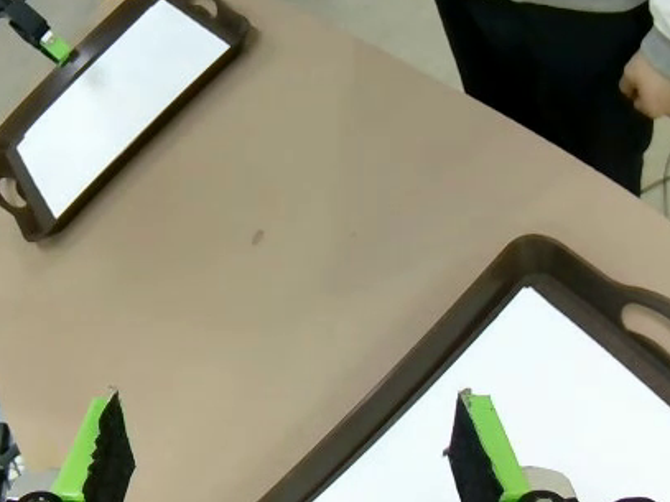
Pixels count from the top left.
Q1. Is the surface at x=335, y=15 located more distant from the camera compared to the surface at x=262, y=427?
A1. Yes.

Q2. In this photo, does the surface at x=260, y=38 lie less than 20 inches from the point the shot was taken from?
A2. No.

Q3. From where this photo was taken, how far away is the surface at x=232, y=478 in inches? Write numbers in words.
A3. Nineteen inches.

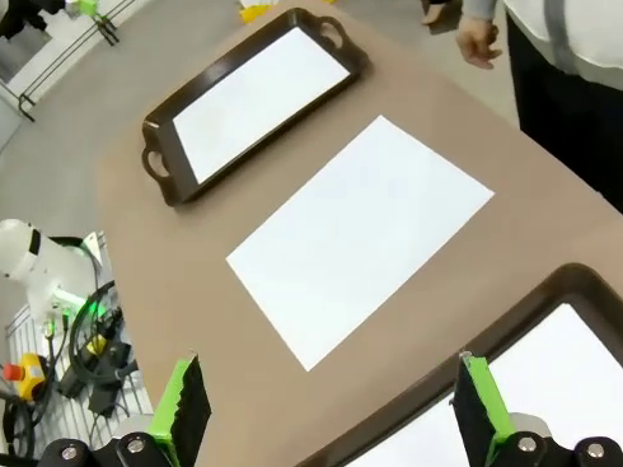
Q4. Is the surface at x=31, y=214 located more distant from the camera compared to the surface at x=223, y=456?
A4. Yes.

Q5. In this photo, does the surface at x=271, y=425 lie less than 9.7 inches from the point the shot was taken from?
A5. No.

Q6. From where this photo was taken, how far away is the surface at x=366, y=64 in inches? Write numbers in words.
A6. Twenty-six inches.

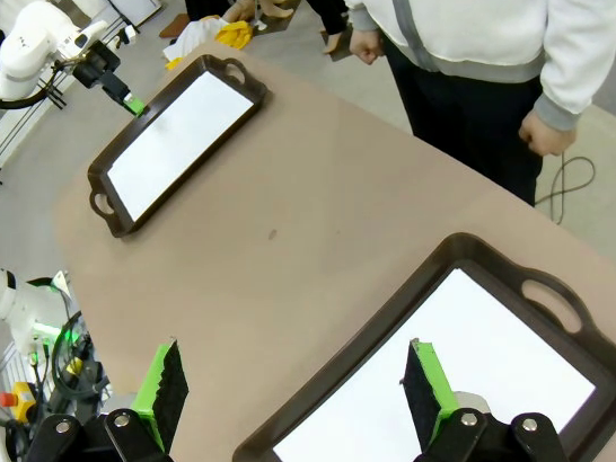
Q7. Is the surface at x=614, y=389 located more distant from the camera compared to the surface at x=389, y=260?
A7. No.

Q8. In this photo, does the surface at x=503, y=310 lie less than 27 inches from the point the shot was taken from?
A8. Yes.

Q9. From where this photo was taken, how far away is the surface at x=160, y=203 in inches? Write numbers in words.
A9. Twenty-seven inches.

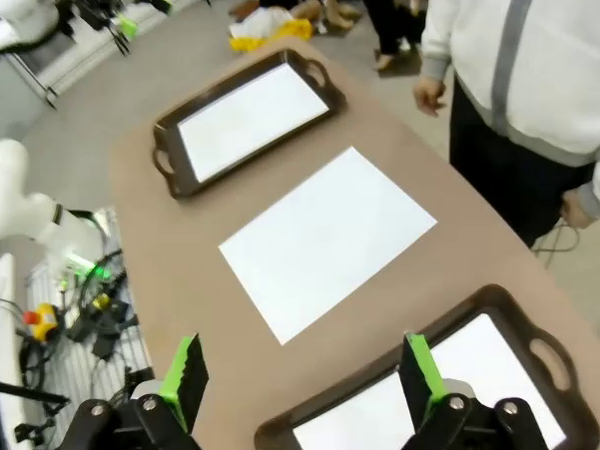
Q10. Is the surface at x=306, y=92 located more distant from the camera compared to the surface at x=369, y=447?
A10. Yes.

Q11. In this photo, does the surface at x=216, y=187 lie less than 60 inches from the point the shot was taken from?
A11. Yes.

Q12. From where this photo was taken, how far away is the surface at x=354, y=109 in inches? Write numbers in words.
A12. Twenty-seven inches.

